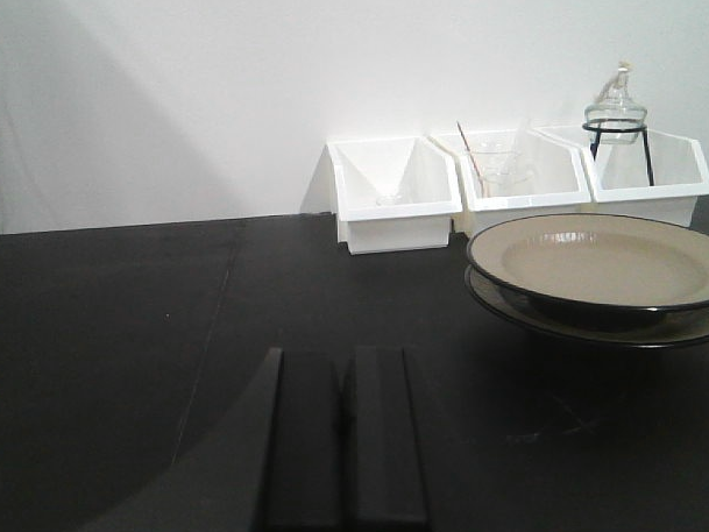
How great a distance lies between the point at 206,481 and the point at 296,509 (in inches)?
0.48

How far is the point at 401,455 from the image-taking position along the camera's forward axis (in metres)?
0.087

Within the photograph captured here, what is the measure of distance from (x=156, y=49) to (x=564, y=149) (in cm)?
58.8

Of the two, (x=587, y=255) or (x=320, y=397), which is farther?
(x=587, y=255)

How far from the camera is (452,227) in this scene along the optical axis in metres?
0.785

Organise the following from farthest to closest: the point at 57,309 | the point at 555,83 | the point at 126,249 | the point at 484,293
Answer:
1. the point at 555,83
2. the point at 126,249
3. the point at 57,309
4. the point at 484,293

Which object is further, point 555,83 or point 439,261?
point 555,83

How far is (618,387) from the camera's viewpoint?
452 millimetres

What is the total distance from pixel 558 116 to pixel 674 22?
21.5 cm

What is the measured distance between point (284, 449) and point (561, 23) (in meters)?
0.927

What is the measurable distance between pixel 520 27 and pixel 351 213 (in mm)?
418

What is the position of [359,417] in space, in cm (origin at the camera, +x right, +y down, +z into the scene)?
(0.1, 2.4, 9.3)

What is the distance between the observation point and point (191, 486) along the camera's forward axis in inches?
2.93

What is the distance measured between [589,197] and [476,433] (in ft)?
1.408

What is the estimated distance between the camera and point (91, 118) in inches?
33.49

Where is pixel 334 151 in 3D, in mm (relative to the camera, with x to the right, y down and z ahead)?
(-29, -165, 828)

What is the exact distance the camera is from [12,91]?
82.5 centimetres

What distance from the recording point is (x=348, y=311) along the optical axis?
59.5 centimetres

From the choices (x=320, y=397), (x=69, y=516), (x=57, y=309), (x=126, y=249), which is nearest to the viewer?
(x=320, y=397)

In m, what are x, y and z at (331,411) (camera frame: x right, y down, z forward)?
(-0.004, 0.024, 0.098)

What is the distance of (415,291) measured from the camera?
0.630 metres

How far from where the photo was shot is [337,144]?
2.908 ft

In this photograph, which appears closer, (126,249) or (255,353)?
(255,353)
